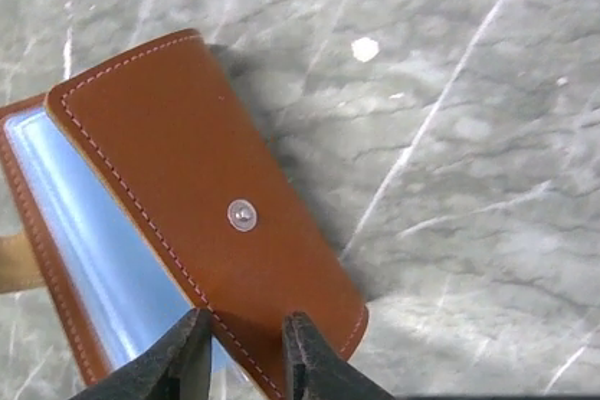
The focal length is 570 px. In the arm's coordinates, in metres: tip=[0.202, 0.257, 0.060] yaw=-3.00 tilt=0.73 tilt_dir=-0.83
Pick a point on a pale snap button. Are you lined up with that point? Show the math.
Pale snap button: pixel (242, 213)
Spot straight below the gripper: (258, 317)
Gap right in the image ≈ -0.012 m
Gap up in the image ≈ 0.024 m
Image right, in the arm's axes = (cos(yaw), sin(yaw)) = (cos(-3.00), sin(-3.00)) = (-0.990, -0.141)
Image up, in the arm's axes = (-sin(yaw), cos(yaw)) = (0.141, -0.990)
Move = gap right × image right + gap up × image up = -0.012 × (-0.990, -0.141) + 0.024 × (0.141, -0.990) = (0.015, -0.022) m
Goal = tip + move = (0.202, 0.257) + (0.015, -0.022) = (0.217, 0.235) m
Length of the move = √(0.015² + (-0.022)²) = 0.027 m
Lined up (within 0.02 m)? 0.027 ≥ 0.02, so no
